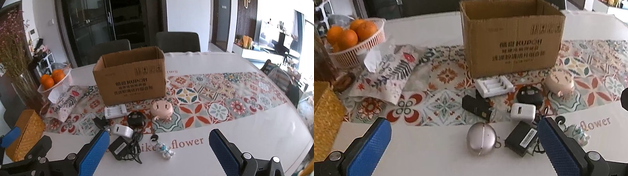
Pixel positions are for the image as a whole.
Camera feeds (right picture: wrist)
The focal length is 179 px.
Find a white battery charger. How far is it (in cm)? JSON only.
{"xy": [494, 86], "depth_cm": 39.0}
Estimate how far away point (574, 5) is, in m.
2.894
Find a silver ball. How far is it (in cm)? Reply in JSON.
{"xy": [481, 139], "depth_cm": 27.9}
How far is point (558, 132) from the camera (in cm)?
8.6
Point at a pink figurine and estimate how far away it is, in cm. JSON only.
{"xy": [559, 85], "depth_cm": 34.5}
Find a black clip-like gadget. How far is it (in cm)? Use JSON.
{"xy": [476, 107], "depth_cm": 33.8}
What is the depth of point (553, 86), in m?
0.354
